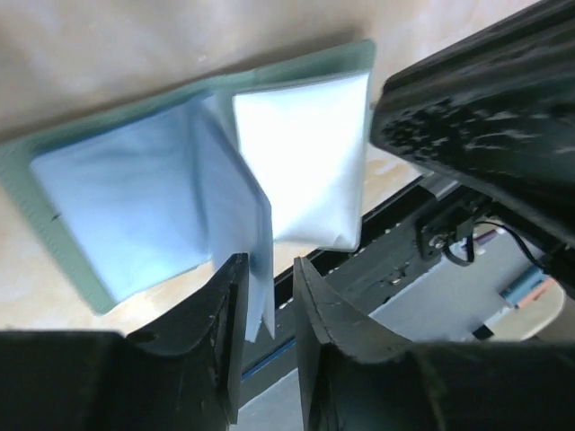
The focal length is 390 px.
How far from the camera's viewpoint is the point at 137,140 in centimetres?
14.4

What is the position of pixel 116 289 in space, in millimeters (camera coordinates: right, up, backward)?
(-86, -37, -190)

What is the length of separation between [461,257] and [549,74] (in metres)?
0.34

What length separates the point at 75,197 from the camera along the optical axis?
14.5 cm

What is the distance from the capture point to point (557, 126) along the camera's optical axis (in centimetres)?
6.2

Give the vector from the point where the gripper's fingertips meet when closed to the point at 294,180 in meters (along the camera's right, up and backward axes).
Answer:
(0.011, 0.037, -0.045)

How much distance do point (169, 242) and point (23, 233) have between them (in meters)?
0.06

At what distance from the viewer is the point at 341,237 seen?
0.726 ft

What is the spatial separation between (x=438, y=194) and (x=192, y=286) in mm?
205

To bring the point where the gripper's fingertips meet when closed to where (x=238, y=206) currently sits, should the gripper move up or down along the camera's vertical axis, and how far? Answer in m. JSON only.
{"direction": "up", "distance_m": 0.023}

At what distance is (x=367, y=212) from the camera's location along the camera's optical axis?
0.28m

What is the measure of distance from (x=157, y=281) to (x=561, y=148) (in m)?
0.18

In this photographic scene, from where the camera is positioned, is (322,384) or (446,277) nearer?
(322,384)

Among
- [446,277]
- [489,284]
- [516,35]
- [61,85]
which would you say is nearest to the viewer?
[516,35]

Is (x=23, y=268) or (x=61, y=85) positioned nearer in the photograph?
(x=61, y=85)

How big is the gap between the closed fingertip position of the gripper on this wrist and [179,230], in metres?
0.06

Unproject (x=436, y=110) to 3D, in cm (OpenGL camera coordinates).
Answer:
(2.7, 1.9, -7.1)

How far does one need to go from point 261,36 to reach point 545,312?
1.33 meters

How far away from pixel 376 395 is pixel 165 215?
144mm

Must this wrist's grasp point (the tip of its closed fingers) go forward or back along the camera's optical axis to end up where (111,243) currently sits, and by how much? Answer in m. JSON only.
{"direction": "forward", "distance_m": 0.020}

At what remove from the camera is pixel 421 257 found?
361 mm

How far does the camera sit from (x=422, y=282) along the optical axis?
16.69 inches

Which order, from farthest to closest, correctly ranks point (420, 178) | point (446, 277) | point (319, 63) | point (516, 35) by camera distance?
point (446, 277), point (420, 178), point (319, 63), point (516, 35)

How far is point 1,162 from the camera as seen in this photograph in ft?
0.42

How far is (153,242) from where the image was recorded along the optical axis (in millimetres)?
182

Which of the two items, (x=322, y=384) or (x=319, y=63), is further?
(x=319, y=63)

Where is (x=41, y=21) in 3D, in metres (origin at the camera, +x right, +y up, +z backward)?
(-0.074, 0.058, -0.111)
